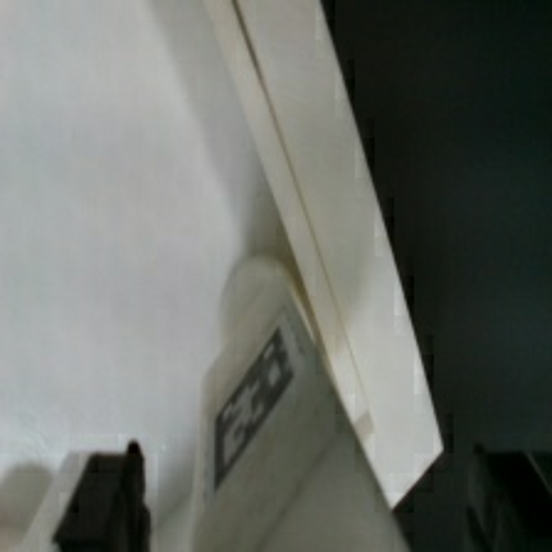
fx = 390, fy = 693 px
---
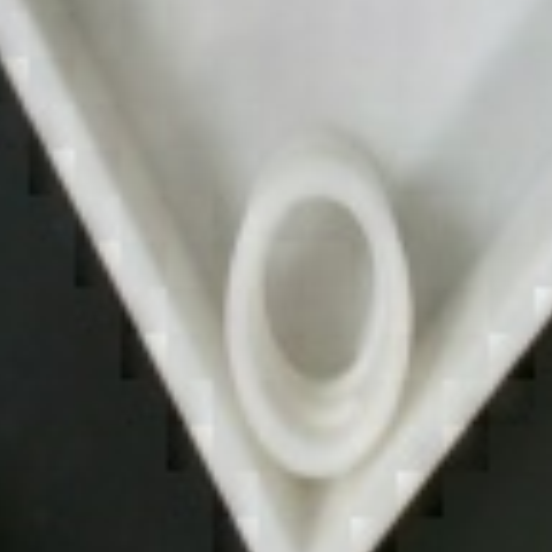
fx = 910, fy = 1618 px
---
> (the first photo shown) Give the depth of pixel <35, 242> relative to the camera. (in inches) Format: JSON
{"answer_in": 5.3}
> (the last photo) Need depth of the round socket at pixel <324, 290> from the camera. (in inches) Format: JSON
{"answer_in": 7.3}
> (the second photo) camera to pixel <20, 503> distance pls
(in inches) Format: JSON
{"answer_in": 7.7}
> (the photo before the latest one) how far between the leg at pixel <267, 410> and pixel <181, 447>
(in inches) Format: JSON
{"answer_in": 3.2}
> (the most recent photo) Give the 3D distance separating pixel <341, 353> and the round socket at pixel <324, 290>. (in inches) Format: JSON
{"answer_in": 0.3}
